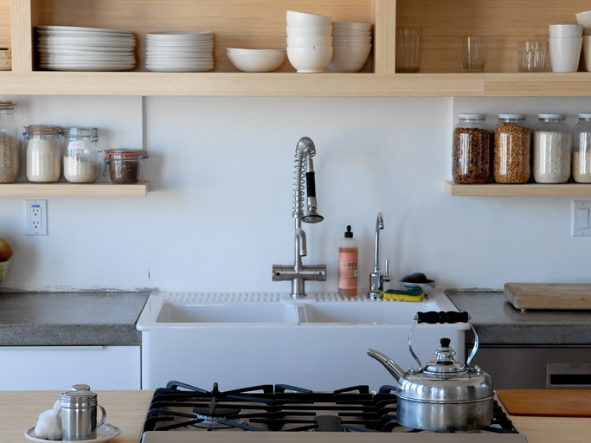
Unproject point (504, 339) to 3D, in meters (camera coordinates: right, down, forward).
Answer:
(0.64, 0.36, 2.67)

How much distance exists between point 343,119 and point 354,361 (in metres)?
0.93

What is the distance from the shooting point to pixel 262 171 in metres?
3.17

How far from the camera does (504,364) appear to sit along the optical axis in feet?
8.81

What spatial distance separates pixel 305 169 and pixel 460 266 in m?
0.69

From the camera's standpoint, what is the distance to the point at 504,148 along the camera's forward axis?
3.00m

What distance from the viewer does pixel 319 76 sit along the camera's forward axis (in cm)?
282

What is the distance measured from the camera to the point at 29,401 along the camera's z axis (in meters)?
1.86

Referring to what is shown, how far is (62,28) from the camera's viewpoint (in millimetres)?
2843

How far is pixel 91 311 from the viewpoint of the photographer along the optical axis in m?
2.85

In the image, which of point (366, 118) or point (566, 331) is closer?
point (566, 331)

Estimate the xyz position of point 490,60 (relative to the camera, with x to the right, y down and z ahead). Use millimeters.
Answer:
(695, -576, 3124)

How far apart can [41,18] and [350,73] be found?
110cm

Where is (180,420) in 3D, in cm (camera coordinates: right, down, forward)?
(-23, 40, 176)

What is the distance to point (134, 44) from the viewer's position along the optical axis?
3.02 meters

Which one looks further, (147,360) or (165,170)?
(165,170)

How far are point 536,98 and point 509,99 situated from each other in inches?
4.0

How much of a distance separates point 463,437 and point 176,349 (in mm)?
1254

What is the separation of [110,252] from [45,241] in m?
0.24

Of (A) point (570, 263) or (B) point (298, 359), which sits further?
(A) point (570, 263)

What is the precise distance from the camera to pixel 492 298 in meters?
3.10
